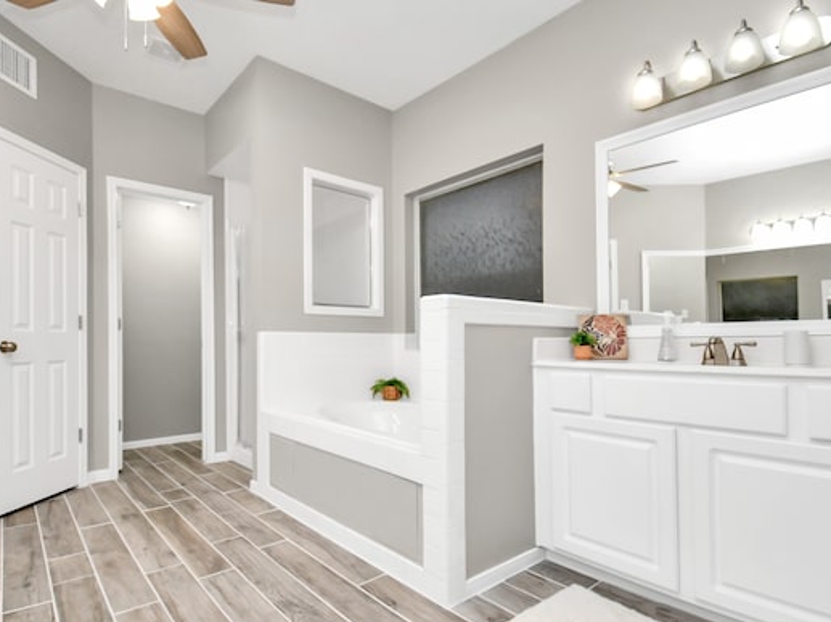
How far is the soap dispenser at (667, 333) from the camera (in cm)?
202.5
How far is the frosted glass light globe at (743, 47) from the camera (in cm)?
185.1
